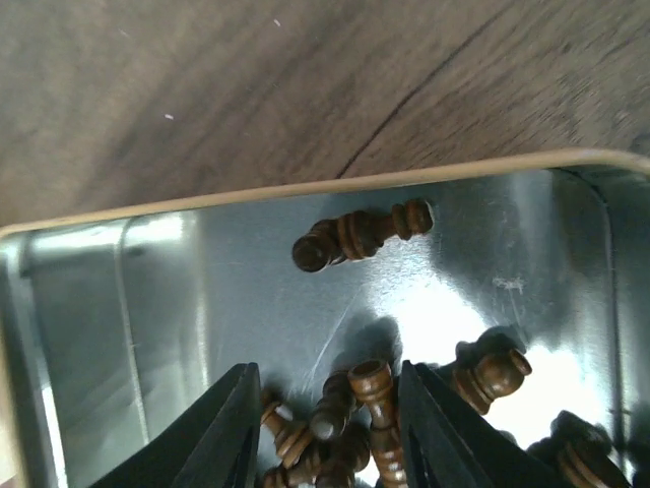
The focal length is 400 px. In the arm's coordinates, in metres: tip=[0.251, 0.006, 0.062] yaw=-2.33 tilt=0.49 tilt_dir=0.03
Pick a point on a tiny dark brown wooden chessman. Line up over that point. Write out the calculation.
Tiny dark brown wooden chessman: at (330, 416)
Where the gripper would land: (374, 333)
Gap right in the image ≈ -0.008 m
Gap up in the image ≈ -0.020 m
Image right, in the arm's axes = (cos(yaw), sin(yaw)) = (cos(-2.33), sin(-2.33)) = (-0.688, -0.725)
Image up, in the arm's axes = (-sin(yaw), cos(yaw)) = (0.725, -0.688)
Move = gap right * image right + gap up * image up = -0.008 * (-0.688, -0.725) + (-0.020) * (0.725, -0.688) = (-0.009, 0.020) m
Goal = tip + move = (0.251, 0.006) + (-0.009, 0.020) = (0.242, 0.026) m
Length of the move = sqrt((-0.009)^2 + 0.020^2) = 0.022 m
Already lined up (within 0.02 m)? 0.022 >= 0.02, so no
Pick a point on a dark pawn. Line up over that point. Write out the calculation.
Dark pawn: at (350, 449)
Where the gripper would land: (374, 333)
Gap right in the image ≈ -0.004 m
Gap up in the image ≈ -0.036 m
Image right, in the arm's axes = (cos(yaw), sin(yaw)) = (cos(-2.33), sin(-2.33)) = (-0.688, -0.725)
Image up, in the arm's axes = (-sin(yaw), cos(yaw)) = (0.725, -0.688)
Move = gap right * image right + gap up * image up = -0.004 * (-0.688, -0.725) + (-0.036) * (0.725, -0.688) = (-0.023, 0.028) m
Goal = tip + move = (0.251, 0.006) + (-0.023, 0.028) = (0.228, 0.034) m
Length of the move = sqrt((-0.023)^2 + 0.028^2) = 0.036 m
Already lined up (within 0.02 m)? 0.036 >= 0.02, so no
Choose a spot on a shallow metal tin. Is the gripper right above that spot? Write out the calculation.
Shallow metal tin: at (132, 305)
Where the gripper would land: (374, 333)
Gap right in the image ≈ -0.112 m
Gap up in the image ≈ -0.001 m
Image right, in the arm's axes = (cos(yaw), sin(yaw)) = (cos(-2.33), sin(-2.33)) = (-0.688, -0.725)
Image up, in the arm's axes = (-sin(yaw), cos(yaw)) = (0.725, -0.688)
Move = gap right * image right + gap up * image up = -0.112 * (-0.688, -0.725) + (-0.001) * (0.725, -0.688) = (0.076, 0.082) m
Goal = tip + move = (0.251, 0.006) + (0.076, 0.082) = (0.327, 0.088) m
Length of the move = sqrt(0.076^2 + 0.082^2) = 0.112 m
Lined up (within 0.02 m)? 0.112 >= 0.02, so no
